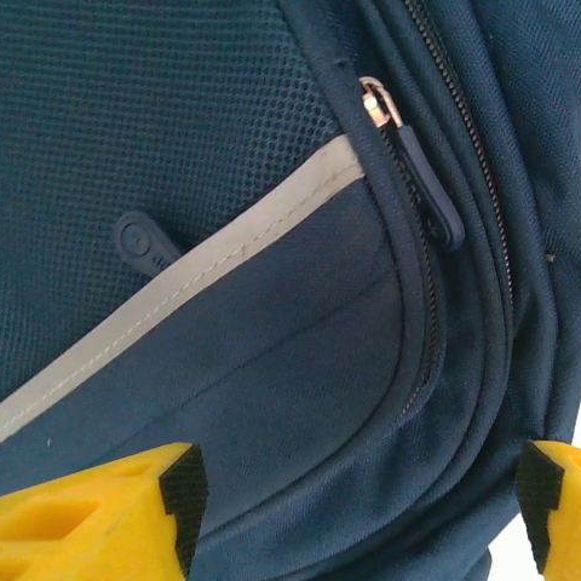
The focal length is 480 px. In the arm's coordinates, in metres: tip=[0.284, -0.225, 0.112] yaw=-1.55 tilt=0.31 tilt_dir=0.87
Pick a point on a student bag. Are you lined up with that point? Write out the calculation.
Student bag: pixel (270, 364)
Where the gripper would land: (379, 422)
Gap right in the image ≈ -0.026 m
Gap up in the image ≈ 0.013 m
Image right, in the arm's axes = (cos(yaw), sin(yaw)) = (cos(-1.55), sin(-1.55)) = (0.021, -1.000)
Image up, in the arm's axes = (-sin(yaw), cos(yaw)) = (1.000, 0.021)
Move = gap right × image right + gap up × image up = -0.026 × (0.021, -1.000) + 0.013 × (1.000, 0.021) = (0.012, 0.026) m
Goal = tip + move = (0.284, -0.225) + (0.012, 0.026) = (0.296, -0.199) m
Length of the move = √(0.012² + 0.026²) = 0.029 m
Lined up (within 0.02 m)? 0.029 ≥ 0.02, so no
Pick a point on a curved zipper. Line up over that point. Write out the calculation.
Curved zipper: pixel (430, 305)
Where the gripper would land: (379, 422)
Gap right in the image ≈ 0.012 m
Gap up in the image ≈ 0.029 m
Image right, in the arm's axes = (cos(yaw), sin(yaw)) = (cos(-1.55), sin(-1.55)) = (0.021, -1.000)
Image up, in the arm's axes = (-sin(yaw), cos(yaw)) = (1.000, 0.021)
Move = gap right × image right + gap up × image up = 0.012 × (0.021, -1.000) + 0.029 × (1.000, 0.021) = (0.029, -0.011) m
Goal = tip + move = (0.284, -0.225) + (0.029, -0.011) = (0.313, -0.236) m
Length of the move = √(0.029² + (-0.011)²) = 0.031 m
Lined up already (within 0.02 m)? 0.031 ≥ 0.02, so no
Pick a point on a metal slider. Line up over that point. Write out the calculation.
Metal slider: pixel (378, 102)
Where the gripper would land: (379, 422)
Gap right in the image ≈ -0.001 m
Gap up in the image ≈ 0.071 m
Image right, in the arm's axes = (cos(yaw), sin(yaw)) = (cos(-1.55), sin(-1.55)) = (0.021, -1.000)
Image up, in the arm's axes = (-sin(yaw), cos(yaw)) = (1.000, 0.021)
Move = gap right × image right + gap up × image up = -0.001 × (0.021, -1.000) + 0.071 × (1.000, 0.021) = (0.071, 0.002) m
Goal = tip + move = (0.284, -0.225) + (0.071, 0.002) = (0.355, -0.223) m
Length of the move = √(0.071² + 0.002²) = 0.071 m
Lined up already (within 0.02 m)? 0.071 ≥ 0.02, so no
